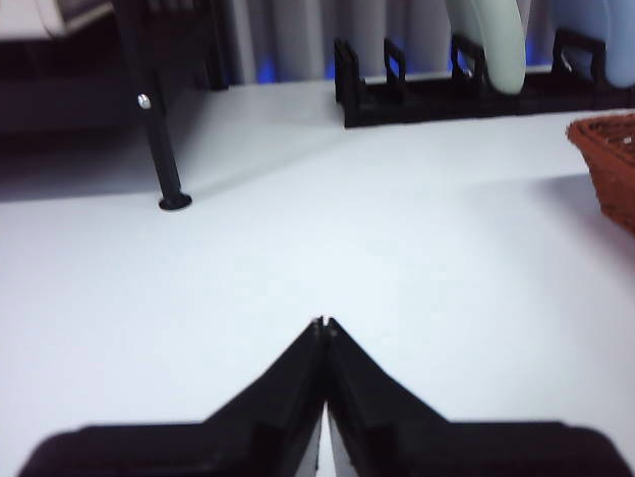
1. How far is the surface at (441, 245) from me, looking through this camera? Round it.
34cm.
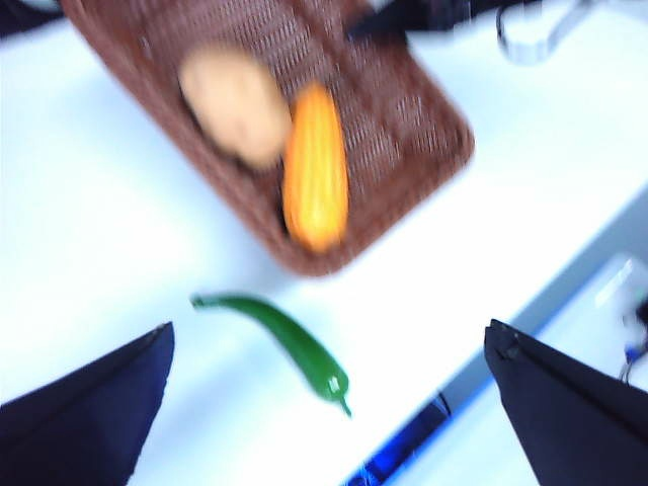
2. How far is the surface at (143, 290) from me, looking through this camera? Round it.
42cm.
